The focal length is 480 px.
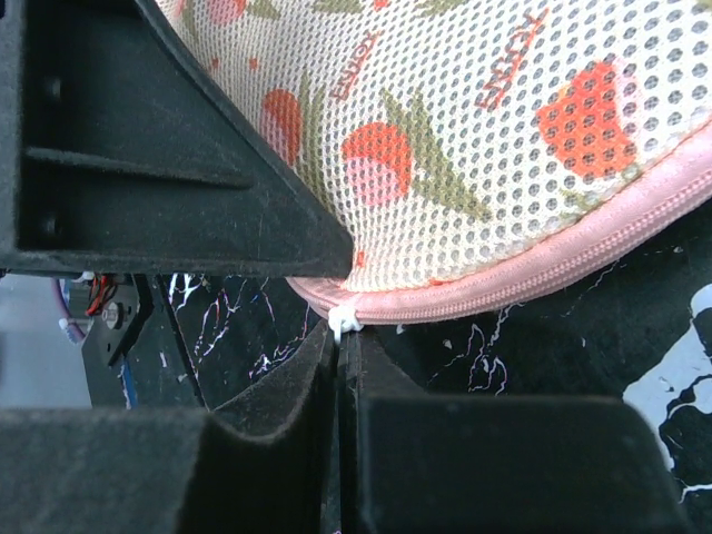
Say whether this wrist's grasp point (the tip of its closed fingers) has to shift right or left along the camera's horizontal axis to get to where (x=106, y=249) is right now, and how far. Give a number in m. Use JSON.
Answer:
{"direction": "left", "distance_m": 0.055}

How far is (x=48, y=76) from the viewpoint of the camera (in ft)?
0.352

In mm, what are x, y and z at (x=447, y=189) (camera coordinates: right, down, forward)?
(22, -18, 115)

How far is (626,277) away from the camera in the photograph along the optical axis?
4.97 inches

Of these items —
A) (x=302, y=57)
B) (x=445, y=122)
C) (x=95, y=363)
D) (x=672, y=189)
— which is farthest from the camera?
(x=95, y=363)

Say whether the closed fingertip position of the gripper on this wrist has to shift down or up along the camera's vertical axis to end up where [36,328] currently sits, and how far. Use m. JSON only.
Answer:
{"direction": "down", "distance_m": 0.045}

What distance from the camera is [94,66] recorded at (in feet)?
0.369

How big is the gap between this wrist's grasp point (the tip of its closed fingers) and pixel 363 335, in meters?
0.028

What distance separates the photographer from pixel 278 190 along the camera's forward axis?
127 mm

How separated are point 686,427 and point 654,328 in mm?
24

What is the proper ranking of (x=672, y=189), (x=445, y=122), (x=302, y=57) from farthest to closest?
(x=302, y=57) > (x=445, y=122) > (x=672, y=189)

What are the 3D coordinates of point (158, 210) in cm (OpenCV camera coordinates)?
(-4.8, -1.4, 11.9)

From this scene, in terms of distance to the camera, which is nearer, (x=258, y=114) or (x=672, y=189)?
(x=672, y=189)

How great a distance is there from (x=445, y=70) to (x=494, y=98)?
0.018 m

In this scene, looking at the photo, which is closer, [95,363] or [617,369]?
[617,369]

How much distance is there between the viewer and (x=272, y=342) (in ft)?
0.745

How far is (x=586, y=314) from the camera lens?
0.132 metres

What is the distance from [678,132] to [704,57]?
0.048 ft

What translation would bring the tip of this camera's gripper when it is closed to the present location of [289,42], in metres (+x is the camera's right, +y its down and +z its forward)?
(-0.018, -0.094, 0.014)

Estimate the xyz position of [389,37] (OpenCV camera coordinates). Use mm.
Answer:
(10, -66, 139)

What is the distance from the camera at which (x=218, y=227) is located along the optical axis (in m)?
0.124

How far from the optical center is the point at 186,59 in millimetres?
115

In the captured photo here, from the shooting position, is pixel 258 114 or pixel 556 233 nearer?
pixel 556 233

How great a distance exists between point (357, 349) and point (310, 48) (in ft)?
0.334

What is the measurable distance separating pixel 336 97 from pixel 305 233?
4.5 cm

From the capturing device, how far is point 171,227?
0.121m

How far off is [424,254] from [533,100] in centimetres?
4.2
